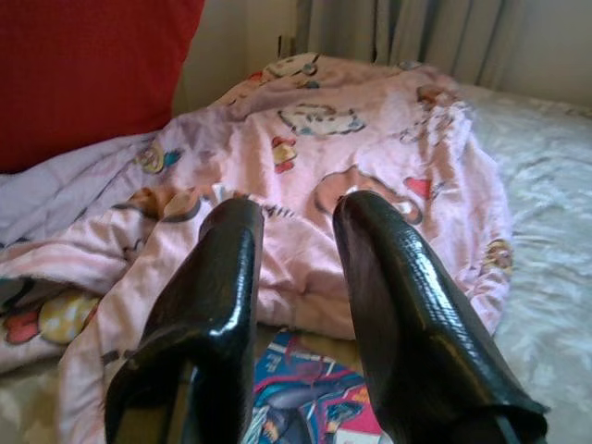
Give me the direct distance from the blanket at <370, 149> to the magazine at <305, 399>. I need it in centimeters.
55.7
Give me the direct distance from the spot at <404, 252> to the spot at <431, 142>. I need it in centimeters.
82.7
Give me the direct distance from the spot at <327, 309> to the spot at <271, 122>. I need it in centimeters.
54.0
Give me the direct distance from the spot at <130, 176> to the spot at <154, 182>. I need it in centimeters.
4.0
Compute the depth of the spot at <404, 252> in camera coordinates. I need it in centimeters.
6.8
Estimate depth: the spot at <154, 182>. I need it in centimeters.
65.8
